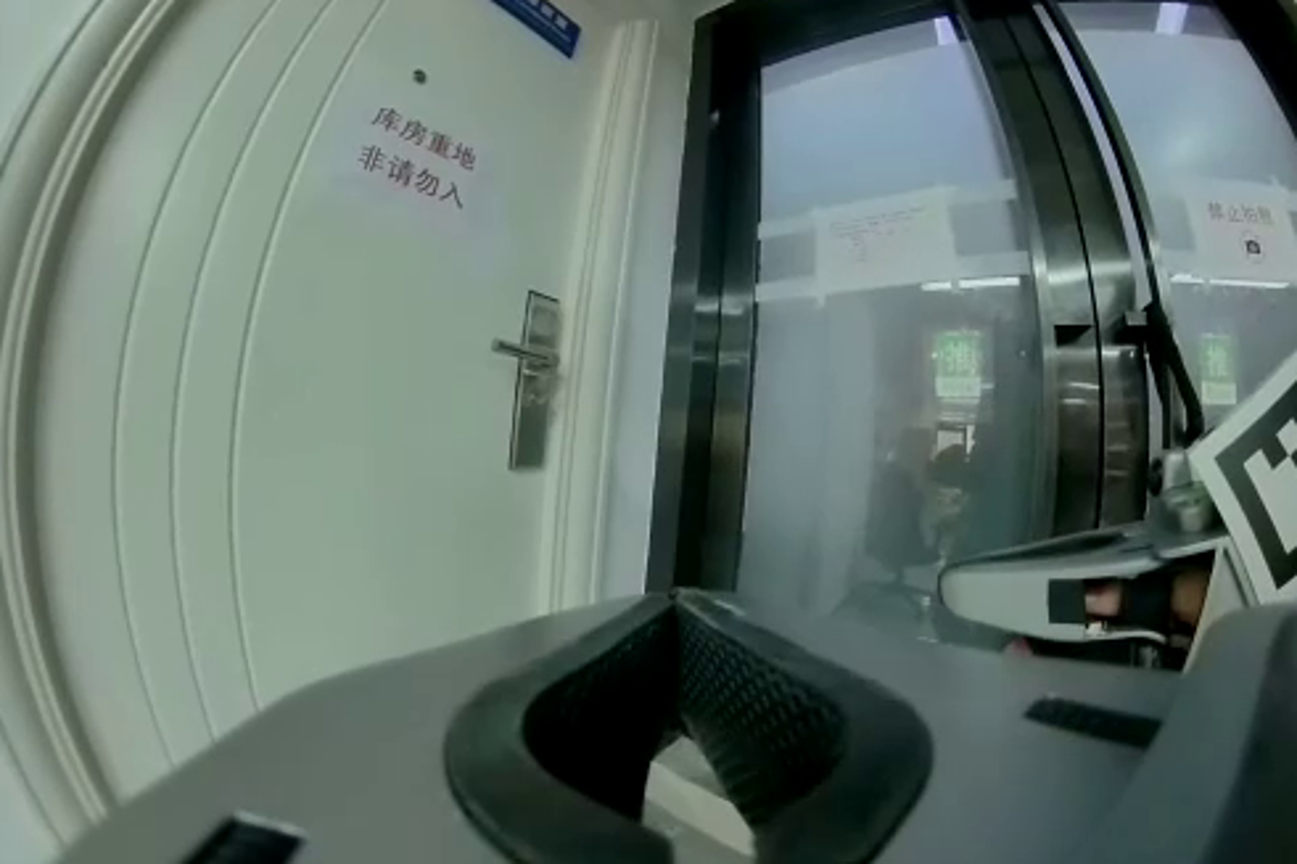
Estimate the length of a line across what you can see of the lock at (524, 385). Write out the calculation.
Actual size ≈ 32.8 cm
Opposite edges: (520, 469), (530, 292)
Size in pixels = √((530 - 520)² + (469 - 292)²) = 177 px
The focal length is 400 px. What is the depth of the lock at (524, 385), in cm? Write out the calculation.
Distance = focal length × actual size / size in pixels = 400 × 32.8 / 177 = 74.1 cm
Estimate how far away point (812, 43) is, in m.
0.95
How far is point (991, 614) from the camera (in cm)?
13.2
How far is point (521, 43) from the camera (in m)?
0.63
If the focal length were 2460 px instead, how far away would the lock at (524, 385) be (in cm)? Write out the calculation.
Distance = focal length × actual size / size in pixels = 2460 × 32.8 / 177 = 455.9 cm
